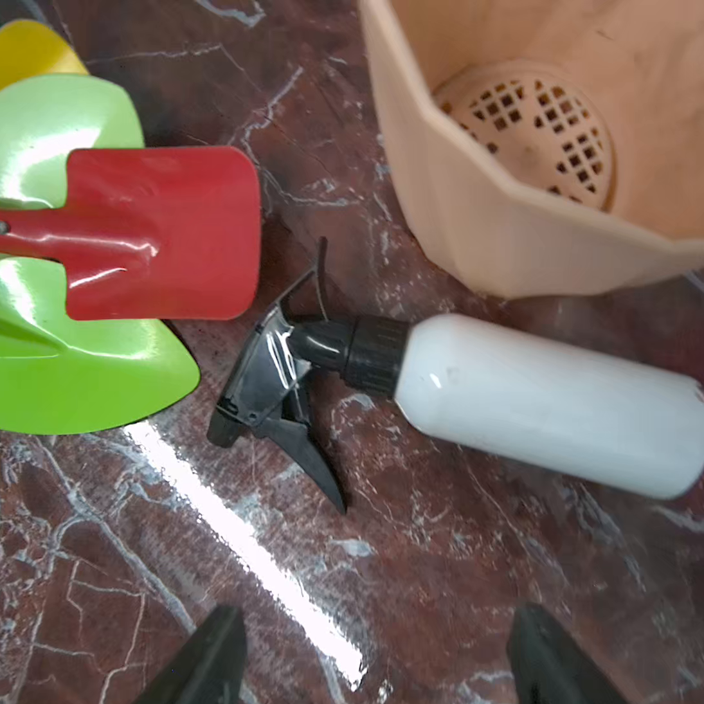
approach-axis distance from fingertips to the white spray bottle at [550, 404]: 3.1 inches
planar gripper move to the white spray bottle at [550, 404]: 2.5 inches right, 0.3 inches up
